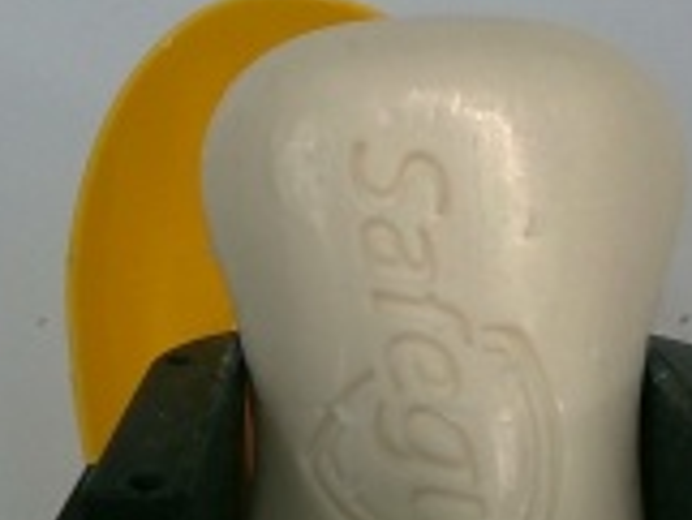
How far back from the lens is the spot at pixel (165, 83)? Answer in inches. Looking through the camera, the spot at pixel (165, 83) is about 5.6in away.
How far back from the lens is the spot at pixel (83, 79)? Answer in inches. Looking through the camera, the spot at pixel (83, 79) is about 7.7in away.
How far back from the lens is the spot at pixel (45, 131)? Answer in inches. Looking through the camera, the spot at pixel (45, 131) is about 7.5in away.
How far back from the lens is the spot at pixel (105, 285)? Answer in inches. Looking through the camera, the spot at pixel (105, 285) is about 5.3in away.
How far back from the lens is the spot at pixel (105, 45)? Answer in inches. Looking through the camera, the spot at pixel (105, 45) is about 7.8in away.
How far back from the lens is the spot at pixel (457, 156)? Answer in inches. Looking through the camera, the spot at pixel (457, 156) is about 3.0in away.
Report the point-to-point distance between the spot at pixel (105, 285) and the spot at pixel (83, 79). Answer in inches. A straight line from the spot at pixel (105, 285) to the spot at pixel (83, 79) would be 2.9in long.
